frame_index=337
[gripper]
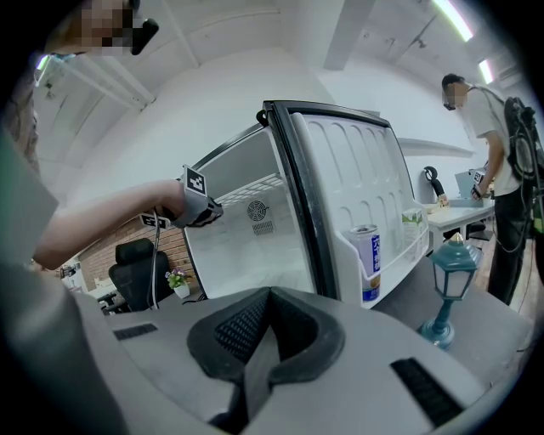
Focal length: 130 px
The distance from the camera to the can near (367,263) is seven inches.
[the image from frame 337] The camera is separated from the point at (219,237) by twenty inches.
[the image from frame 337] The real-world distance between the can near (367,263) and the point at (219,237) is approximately twenty inches.
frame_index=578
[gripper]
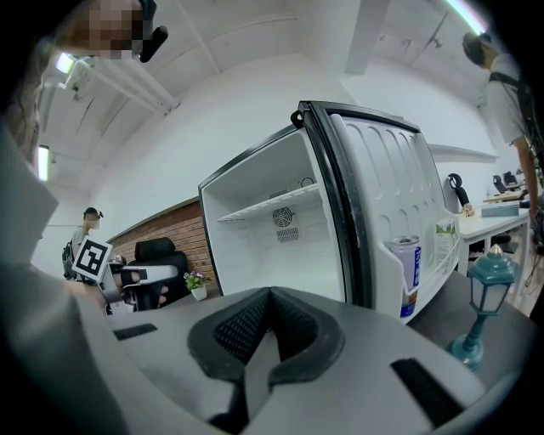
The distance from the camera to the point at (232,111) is thirty-seven inches.
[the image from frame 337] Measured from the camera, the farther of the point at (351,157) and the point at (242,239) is the point at (242,239).
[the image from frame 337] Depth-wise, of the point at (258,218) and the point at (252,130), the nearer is the point at (252,130).
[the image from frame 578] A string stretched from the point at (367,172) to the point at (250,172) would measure eleven inches.
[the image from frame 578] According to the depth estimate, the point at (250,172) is fourteen inches from the camera.
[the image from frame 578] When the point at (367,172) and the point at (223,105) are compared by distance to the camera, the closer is the point at (367,172).
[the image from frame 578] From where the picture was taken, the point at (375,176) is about seven inches away.
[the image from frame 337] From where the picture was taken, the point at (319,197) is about eight inches away.
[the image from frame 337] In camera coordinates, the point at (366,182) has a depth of nine inches.
